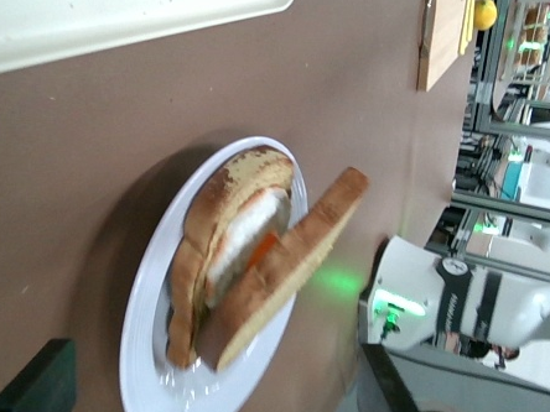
(1) How far is the point at (321, 113) to the plate at (172, 406)? [centimetres] Roughly is fine. Just the number.
Solution: 30
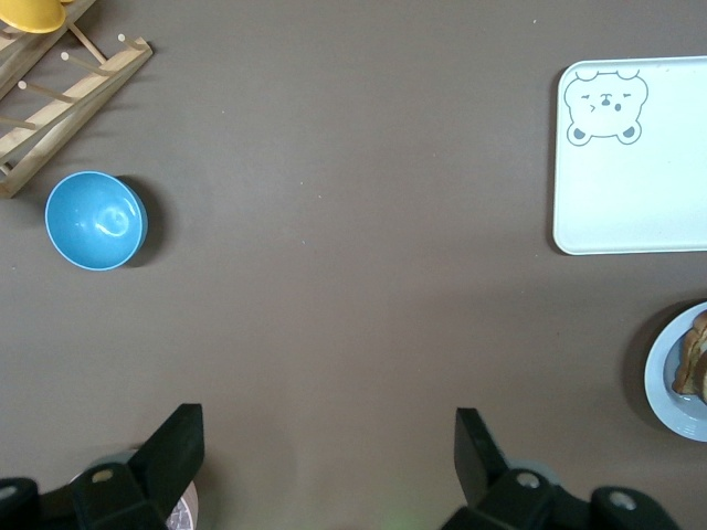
(2) How far is the blue bowl at (96, 220) to the point at (141, 390)? [centimetres] Roughly is fine. Just the number.
Solution: 27
